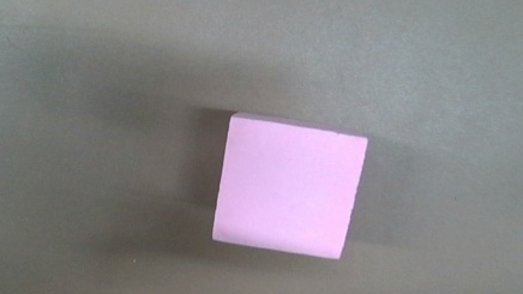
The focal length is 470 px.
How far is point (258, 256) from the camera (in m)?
0.286
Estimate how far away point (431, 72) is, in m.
0.254
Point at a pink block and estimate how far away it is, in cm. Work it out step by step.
Location: (290, 172)
Endpoints: (222, 175), (353, 197)
Apparent size = sqrt((353 - 222)^2 + (197 - 175)^2) = 133 px
Real size ≈ 6.1 cm
Depth = focal length * real size / apparent size = 470 * 6.1 / 133 = 21.6 cm
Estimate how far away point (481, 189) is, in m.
0.268
